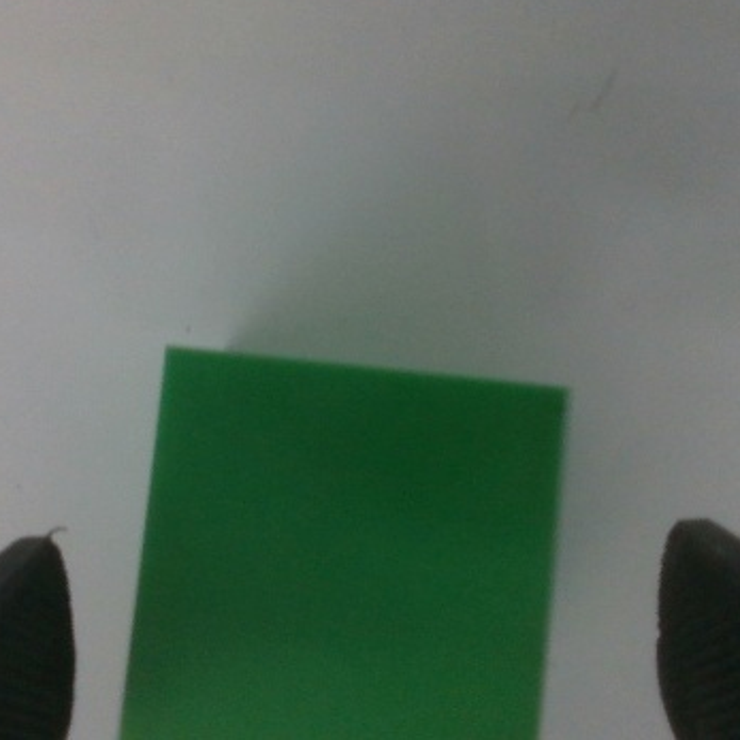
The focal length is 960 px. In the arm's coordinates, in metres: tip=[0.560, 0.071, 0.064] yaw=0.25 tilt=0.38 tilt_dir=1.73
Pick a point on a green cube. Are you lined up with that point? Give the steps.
Green cube: at (352, 517)
Where the gripper would land: (355, 582)
Gap right in the picture ≈ 0.000 m
Gap up in the picture ≈ 0.008 m
Picture right, in the arm's axes = (cos(yaw), sin(yaw)) = (cos(0.25), sin(0.25)) = (0.969, 0.247)
Picture up, in the arm's axes = (-sin(yaw), cos(yaw)) = (-0.247, 0.969)
Move = gap right × picture right + gap up × picture up = 0.000 × (0.969, 0.247) + 0.008 × (-0.247, 0.969) = (-0.002, 0.008) m
Target = tip + move = (0.560, 0.071) + (-0.002, 0.008) = (0.558, 0.079) m
Distance to move = √((-0.002)² + 0.008²) = 0.008 m
Lined up (within 0.02 m)? 0.008 < 0.02, so yes
